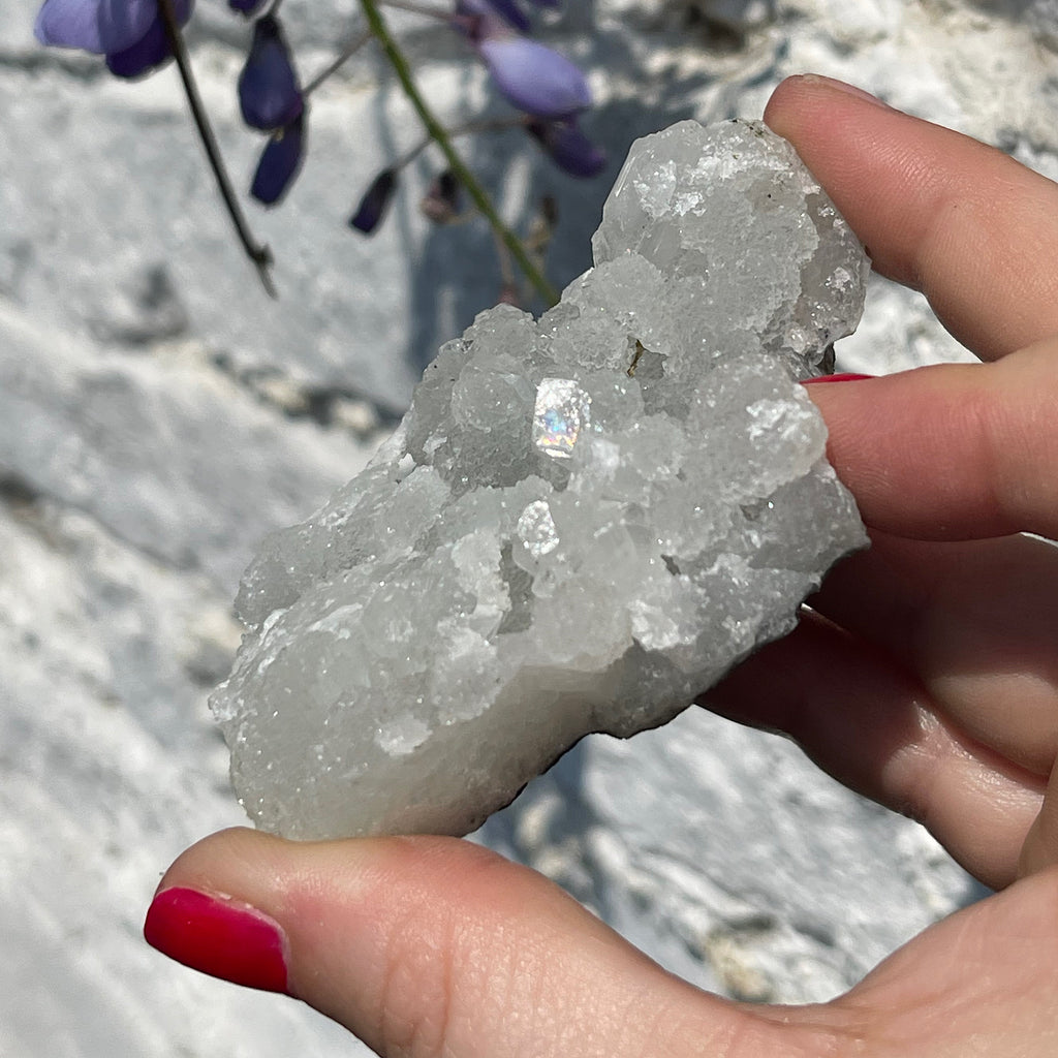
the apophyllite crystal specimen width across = 4 centimetres
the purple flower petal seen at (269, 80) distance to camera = 23 centimetres
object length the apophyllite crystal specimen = 9 centimetres
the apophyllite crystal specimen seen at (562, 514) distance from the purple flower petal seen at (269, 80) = 8 centimetres
